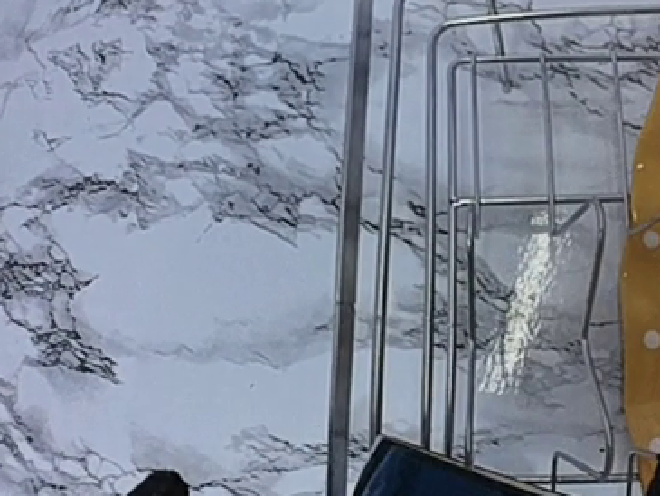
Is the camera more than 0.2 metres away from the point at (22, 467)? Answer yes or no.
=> yes
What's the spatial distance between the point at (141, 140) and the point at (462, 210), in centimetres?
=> 18.0
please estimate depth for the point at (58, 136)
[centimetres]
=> 35.7
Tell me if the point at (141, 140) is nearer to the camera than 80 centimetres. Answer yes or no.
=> yes
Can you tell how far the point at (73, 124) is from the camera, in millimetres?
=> 355
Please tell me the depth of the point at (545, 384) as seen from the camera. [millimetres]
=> 243
